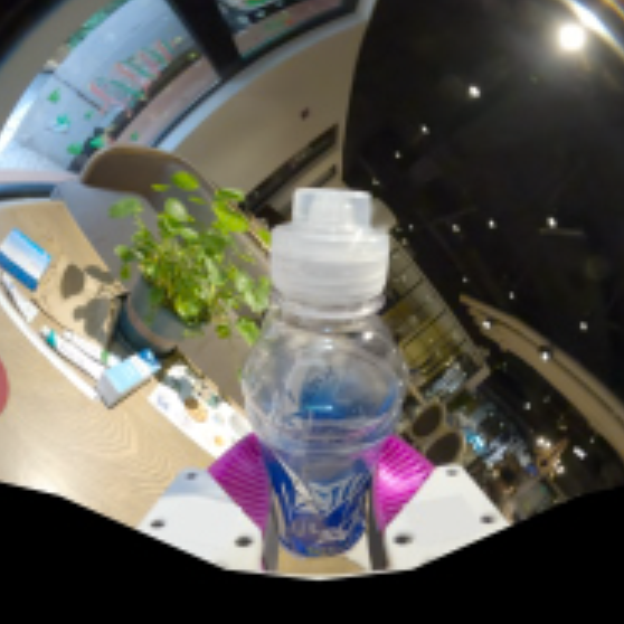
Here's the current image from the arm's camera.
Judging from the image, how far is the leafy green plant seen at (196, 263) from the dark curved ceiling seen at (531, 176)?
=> 305.0 centimeters.
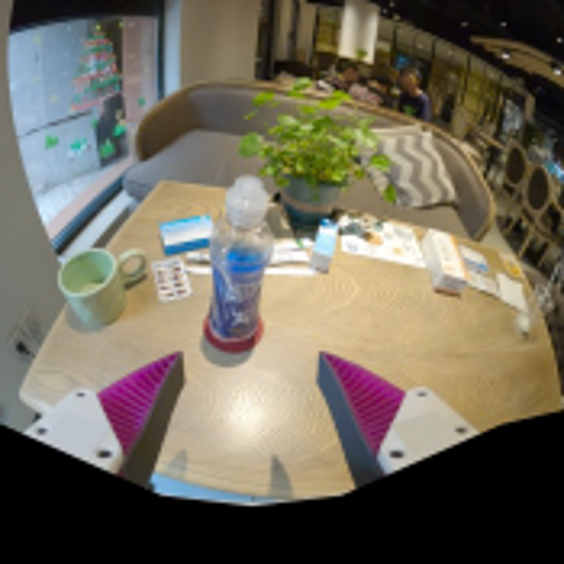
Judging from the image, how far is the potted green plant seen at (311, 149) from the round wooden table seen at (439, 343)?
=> 43.3 centimeters.
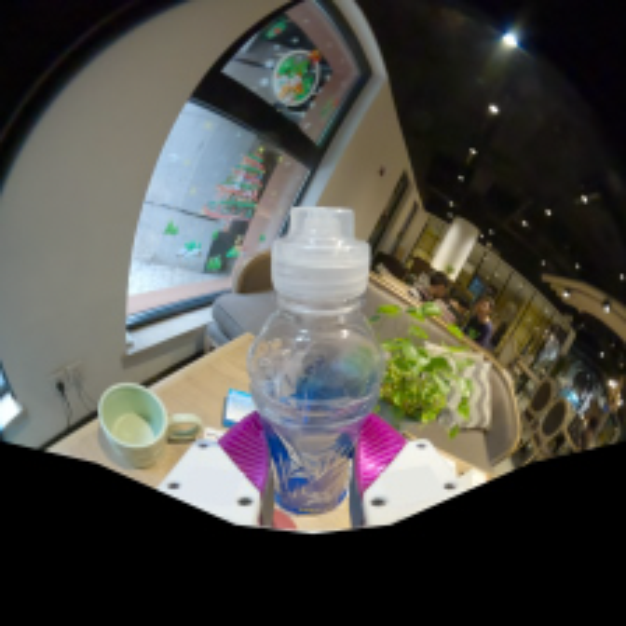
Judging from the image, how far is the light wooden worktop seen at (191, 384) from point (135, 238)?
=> 68.9 centimeters.
